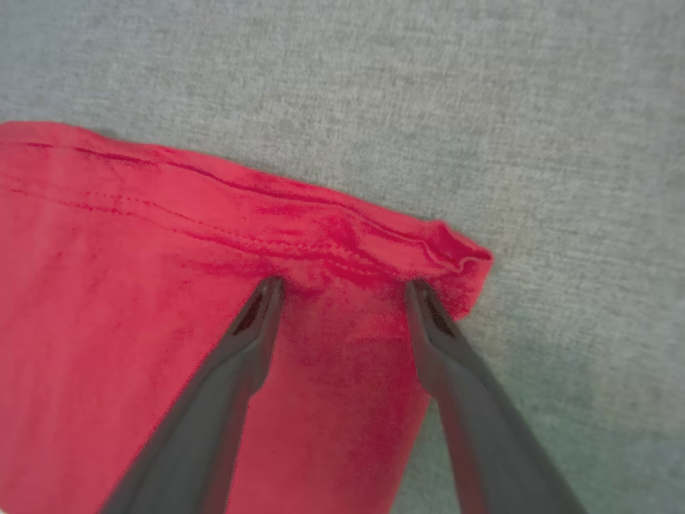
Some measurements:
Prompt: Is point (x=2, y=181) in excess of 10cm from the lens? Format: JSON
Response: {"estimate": true}

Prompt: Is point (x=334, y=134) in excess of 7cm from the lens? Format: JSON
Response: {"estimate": true}

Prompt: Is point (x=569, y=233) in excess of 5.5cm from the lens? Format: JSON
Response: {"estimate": true}

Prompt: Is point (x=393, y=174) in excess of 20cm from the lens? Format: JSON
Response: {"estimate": false}

